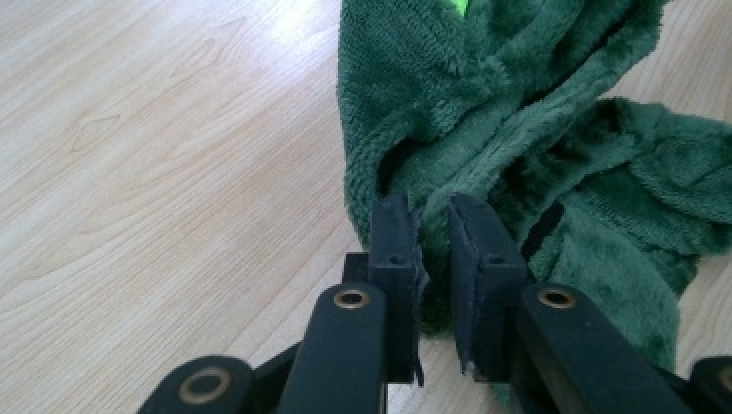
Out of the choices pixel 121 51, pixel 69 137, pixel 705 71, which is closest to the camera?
pixel 705 71

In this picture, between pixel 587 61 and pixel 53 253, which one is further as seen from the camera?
pixel 53 253

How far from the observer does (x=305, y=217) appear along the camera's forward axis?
20.7cm

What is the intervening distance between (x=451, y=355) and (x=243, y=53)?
0.21 meters

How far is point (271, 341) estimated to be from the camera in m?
0.18

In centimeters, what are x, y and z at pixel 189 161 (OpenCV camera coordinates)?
(-9.3, -2.4, 23.2)

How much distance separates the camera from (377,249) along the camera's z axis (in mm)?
82

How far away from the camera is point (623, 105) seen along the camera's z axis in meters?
0.18

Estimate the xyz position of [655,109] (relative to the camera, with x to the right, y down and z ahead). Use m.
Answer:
(0.126, -0.043, 0.183)

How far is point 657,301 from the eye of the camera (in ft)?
0.46

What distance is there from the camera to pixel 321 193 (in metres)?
0.21

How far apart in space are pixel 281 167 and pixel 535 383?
17.6 centimetres

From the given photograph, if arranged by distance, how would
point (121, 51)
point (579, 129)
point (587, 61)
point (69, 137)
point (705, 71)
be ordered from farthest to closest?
point (121, 51)
point (69, 137)
point (705, 71)
point (579, 129)
point (587, 61)

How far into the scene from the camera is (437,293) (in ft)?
0.32

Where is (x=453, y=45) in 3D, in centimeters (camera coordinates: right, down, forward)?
(2.1, -3.9, 10.3)

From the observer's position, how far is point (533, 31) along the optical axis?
0.12 meters

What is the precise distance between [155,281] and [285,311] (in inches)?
2.53

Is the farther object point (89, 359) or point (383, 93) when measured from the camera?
point (89, 359)

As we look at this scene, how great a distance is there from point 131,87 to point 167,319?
0.15 metres

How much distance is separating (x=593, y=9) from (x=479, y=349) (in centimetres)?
10.7

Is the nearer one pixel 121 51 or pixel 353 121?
pixel 353 121

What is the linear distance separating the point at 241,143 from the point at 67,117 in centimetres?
11.3

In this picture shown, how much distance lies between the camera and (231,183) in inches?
8.73
